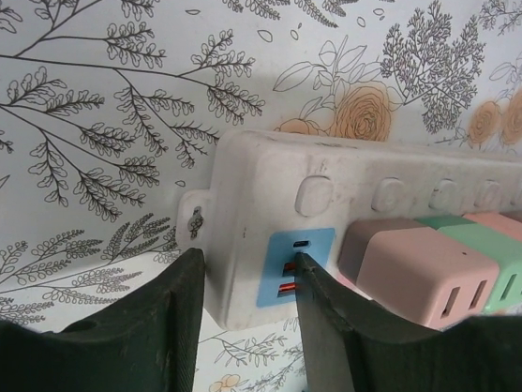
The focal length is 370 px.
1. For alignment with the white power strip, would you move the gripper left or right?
right
